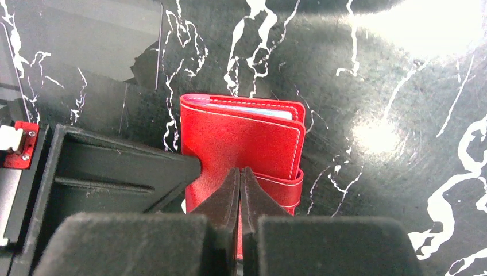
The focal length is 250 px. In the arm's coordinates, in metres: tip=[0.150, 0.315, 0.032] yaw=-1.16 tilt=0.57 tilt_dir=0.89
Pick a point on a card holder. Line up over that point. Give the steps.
Card holder: pixel (242, 132)
Going straight down, the gripper lands at: (249, 158)
Gap right in the picture ≈ -0.001 m
Gap up in the picture ≈ 0.023 m
Picture right, in the arm's axes = (cos(yaw), sin(yaw)) = (cos(-1.16), sin(-1.16)) = (0.399, -0.917)
Picture up, in the arm's axes = (-sin(yaw), cos(yaw)) = (0.917, 0.399)
Move = gap right × picture right + gap up × picture up = -0.001 × (0.399, -0.917) + 0.023 × (0.917, 0.399) = (0.021, 0.010) m
Goal = tip + move = (0.150, 0.315) + (0.021, 0.010) = (0.171, 0.325) m
Length of the move = √(0.021² + 0.010²) = 0.023 m
Lined up before moving (within 0.02 m)? 0.023 ≥ 0.02, so no
